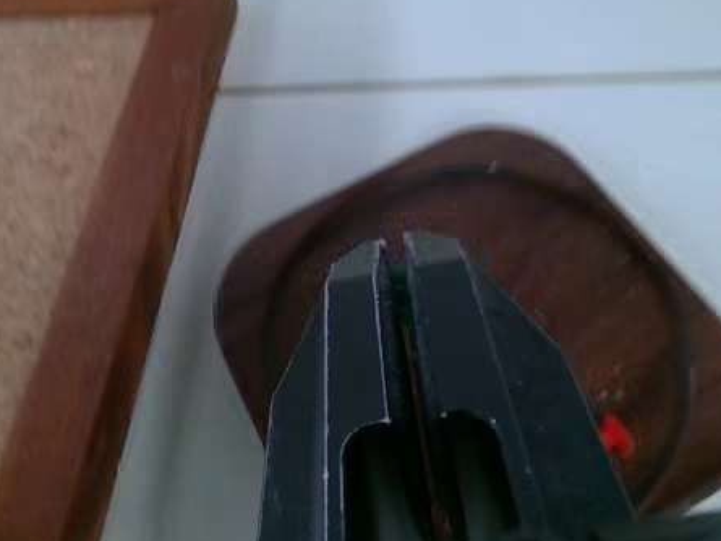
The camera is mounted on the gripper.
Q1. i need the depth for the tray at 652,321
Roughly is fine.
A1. 14 cm, roughly.

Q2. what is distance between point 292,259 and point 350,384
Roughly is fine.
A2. approx 8 cm

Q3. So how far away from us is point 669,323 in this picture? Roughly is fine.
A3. It's roughly 14 cm from the lens.

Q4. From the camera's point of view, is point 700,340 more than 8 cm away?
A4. Yes

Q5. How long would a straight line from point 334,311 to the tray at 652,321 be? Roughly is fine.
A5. 9 cm

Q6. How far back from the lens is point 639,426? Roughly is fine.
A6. Around 13 cm.

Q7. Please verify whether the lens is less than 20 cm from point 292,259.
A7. Yes

